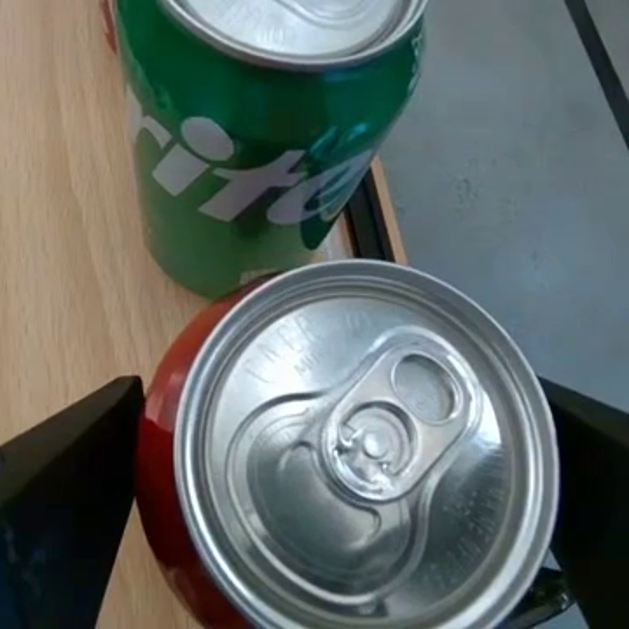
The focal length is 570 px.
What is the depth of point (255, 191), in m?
0.128
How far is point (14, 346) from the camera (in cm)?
19.8
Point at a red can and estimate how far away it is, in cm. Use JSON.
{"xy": [233, 577], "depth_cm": 7.1}
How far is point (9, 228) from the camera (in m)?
0.210
